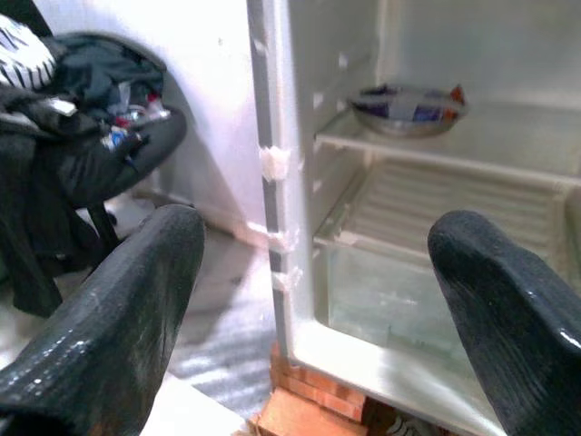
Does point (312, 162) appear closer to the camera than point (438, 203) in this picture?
Yes

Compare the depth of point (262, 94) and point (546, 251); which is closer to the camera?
Point (262, 94)

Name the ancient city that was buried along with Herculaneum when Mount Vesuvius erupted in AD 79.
Pompeii

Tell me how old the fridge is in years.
I can't tell the fridge's age from this photo.

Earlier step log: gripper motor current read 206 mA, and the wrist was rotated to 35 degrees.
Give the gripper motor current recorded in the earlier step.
206 mA

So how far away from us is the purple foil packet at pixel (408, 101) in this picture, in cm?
Roughly 51.1 cm

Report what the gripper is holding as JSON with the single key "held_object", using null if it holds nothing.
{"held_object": null}

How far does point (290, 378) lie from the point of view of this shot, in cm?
Roughly 76.8 cm

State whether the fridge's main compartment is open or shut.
The fridge's main compartment is open.

